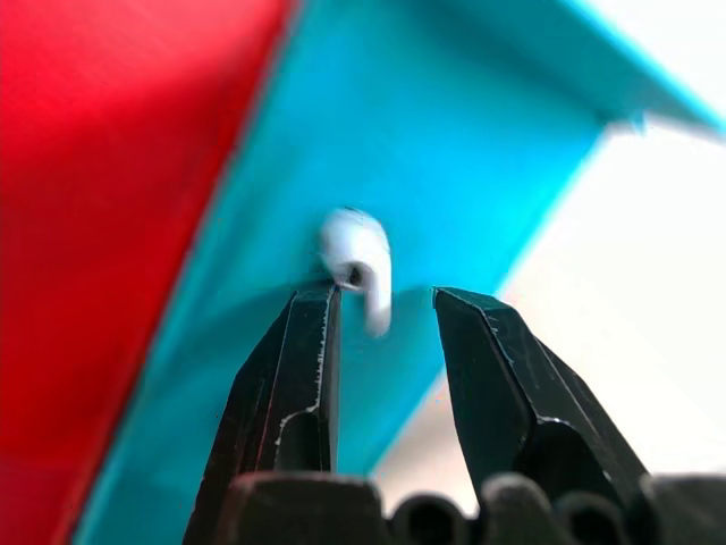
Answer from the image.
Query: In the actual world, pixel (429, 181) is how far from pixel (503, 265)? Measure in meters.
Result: I get 0.034 m.
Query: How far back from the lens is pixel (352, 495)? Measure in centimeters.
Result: Its depth is about 5.0 cm.
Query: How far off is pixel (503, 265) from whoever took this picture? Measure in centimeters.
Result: Roughly 11.6 cm.
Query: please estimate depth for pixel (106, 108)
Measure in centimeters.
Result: I'd say 8.3 cm.
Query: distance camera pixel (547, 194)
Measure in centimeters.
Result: I'd say 11.1 cm.
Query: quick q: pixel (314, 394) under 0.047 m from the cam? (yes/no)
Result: No.
